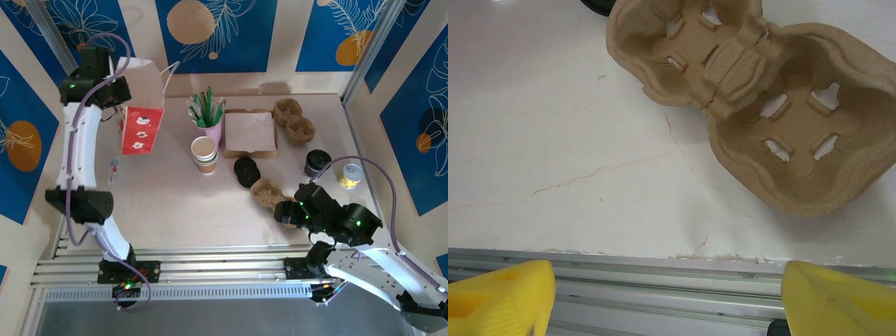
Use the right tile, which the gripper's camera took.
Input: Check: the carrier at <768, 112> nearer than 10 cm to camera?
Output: No
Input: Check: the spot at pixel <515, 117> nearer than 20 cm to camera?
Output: No
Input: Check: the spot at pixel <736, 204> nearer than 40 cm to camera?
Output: Yes
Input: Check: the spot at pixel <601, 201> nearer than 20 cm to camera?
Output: No
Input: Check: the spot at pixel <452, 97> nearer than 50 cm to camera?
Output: Yes
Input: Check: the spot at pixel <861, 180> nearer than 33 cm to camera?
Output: Yes
